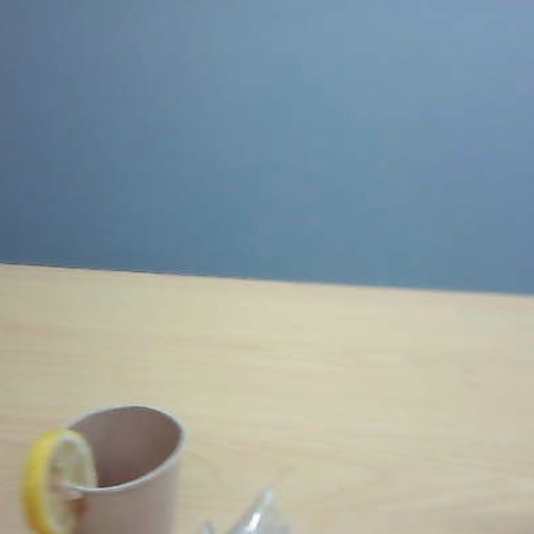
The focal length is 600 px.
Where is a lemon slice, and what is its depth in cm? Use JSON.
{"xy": [55, 482], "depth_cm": 29.7}
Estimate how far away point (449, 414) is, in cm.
53.1
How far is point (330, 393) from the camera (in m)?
0.559
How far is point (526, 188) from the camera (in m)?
0.715
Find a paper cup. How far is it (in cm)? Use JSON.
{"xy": [131, 502], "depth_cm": 31.7}
